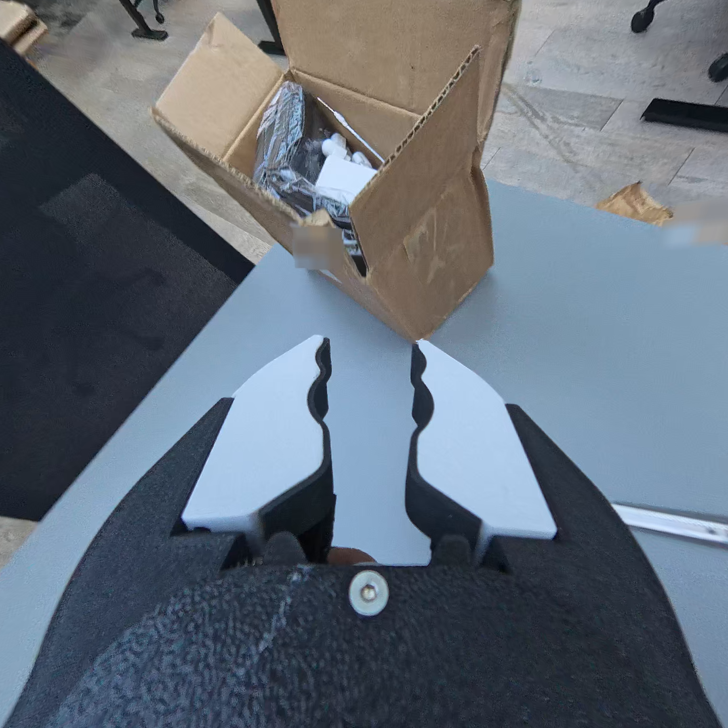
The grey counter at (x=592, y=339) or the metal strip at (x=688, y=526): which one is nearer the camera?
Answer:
The metal strip.
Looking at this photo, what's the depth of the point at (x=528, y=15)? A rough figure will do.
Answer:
~1.53 metres.
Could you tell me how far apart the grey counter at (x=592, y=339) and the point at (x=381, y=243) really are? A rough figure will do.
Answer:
~0.20 metres.
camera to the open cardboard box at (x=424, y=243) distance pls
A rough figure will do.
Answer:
~0.21 metres.
